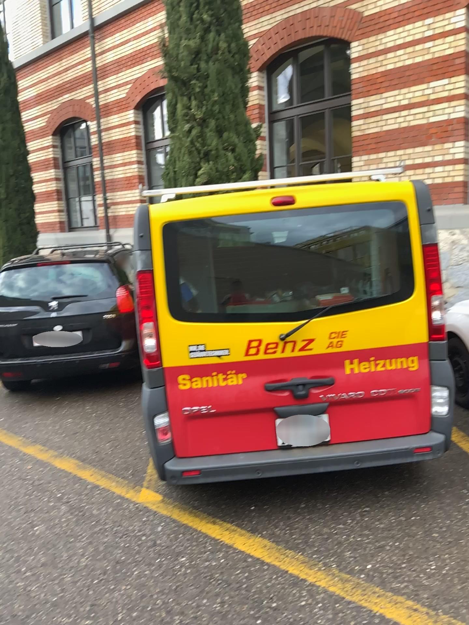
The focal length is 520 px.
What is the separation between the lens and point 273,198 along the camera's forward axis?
2.88 metres

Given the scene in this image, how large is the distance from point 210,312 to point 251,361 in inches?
14.1

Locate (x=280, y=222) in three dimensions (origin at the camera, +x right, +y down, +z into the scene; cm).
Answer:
(26, -46, 288)

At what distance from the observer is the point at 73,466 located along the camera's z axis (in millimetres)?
3887

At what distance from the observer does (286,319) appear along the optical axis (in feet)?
9.48

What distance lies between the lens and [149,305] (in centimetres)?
294

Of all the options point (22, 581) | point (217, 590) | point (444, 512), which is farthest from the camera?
point (444, 512)

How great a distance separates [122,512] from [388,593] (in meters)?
1.62

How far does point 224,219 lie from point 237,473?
1.47 meters

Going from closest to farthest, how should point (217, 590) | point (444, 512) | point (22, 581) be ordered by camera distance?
point (217, 590)
point (22, 581)
point (444, 512)

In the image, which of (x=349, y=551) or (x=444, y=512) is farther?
(x=444, y=512)

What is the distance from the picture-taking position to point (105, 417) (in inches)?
190

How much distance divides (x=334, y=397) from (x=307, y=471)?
546 mm

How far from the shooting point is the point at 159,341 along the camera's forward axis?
2906 mm

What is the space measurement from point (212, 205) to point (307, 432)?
1386 millimetres

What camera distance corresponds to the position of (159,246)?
114 inches

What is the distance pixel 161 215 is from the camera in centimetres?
286

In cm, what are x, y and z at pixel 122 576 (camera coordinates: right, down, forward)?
(-55, 133, 256)

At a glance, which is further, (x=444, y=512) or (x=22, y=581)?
(x=444, y=512)

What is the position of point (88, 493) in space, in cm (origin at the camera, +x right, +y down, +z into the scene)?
(-97, 125, 345)

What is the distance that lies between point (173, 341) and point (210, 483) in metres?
1.10

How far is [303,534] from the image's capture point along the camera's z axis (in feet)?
9.25
